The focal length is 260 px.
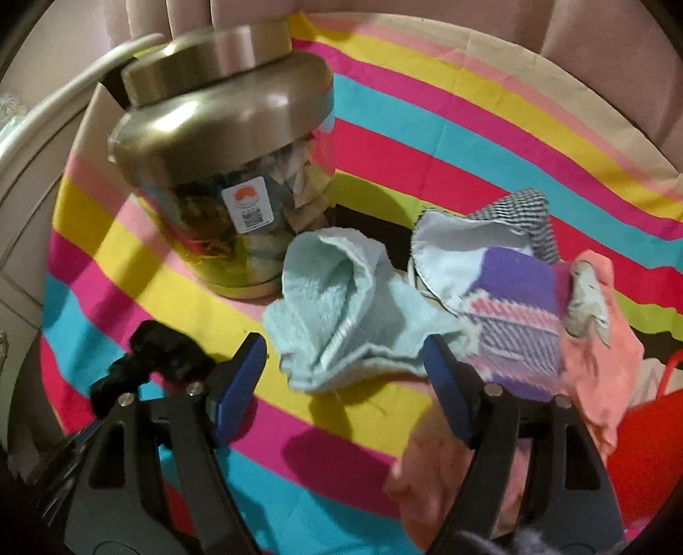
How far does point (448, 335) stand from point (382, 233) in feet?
0.364

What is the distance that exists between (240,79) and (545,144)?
0.364 meters

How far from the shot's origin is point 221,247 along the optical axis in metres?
0.133

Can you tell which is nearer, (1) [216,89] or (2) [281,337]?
(1) [216,89]

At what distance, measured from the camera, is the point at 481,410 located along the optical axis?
0.213 ft

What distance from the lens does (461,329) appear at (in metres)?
0.132

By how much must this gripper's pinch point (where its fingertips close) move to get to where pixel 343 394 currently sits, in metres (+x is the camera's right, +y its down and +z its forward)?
(-0.002, 0.042, 0.021)

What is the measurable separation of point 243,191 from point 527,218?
171 millimetres

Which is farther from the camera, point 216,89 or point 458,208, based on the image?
point 458,208

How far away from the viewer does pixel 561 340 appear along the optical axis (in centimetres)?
11.7

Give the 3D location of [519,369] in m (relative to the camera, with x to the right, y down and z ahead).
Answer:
(0.088, 0.051, 0.105)

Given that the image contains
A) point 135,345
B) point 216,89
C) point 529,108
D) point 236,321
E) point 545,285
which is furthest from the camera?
point 529,108

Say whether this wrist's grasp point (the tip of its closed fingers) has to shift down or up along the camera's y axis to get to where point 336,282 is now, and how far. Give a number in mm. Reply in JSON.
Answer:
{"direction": "up", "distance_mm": 29}

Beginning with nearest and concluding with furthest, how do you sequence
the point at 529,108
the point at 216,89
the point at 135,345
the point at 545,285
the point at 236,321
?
1. the point at 216,89
2. the point at 135,345
3. the point at 545,285
4. the point at 236,321
5. the point at 529,108

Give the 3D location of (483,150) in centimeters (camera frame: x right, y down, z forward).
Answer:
(16.7, -14.1, 26.5)

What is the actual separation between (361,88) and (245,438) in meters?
0.373

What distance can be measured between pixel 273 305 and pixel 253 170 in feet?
0.280

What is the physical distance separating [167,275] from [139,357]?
107 millimetres

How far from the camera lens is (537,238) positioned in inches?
5.85

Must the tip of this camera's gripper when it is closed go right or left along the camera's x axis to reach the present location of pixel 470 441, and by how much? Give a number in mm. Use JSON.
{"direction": "right", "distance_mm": 37}

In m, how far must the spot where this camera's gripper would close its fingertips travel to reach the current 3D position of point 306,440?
0.073

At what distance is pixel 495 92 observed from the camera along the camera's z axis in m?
0.247

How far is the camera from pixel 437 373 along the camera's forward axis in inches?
3.66

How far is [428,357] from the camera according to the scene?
0.341 ft

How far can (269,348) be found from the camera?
0.543ft

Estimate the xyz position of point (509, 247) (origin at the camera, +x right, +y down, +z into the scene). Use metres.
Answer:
(0.113, -0.014, 0.156)

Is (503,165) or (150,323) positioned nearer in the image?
(150,323)
